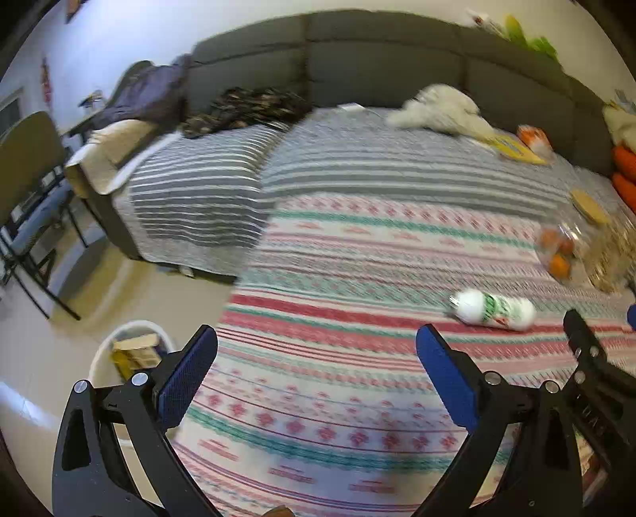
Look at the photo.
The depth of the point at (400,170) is 15 in.
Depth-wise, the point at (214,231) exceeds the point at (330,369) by 13 in.
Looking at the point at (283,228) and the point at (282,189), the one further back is the point at (282,189).
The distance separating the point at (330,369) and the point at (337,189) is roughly 12 in.
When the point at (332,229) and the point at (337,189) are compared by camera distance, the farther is the point at (337,189).
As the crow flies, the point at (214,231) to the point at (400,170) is 17 in.
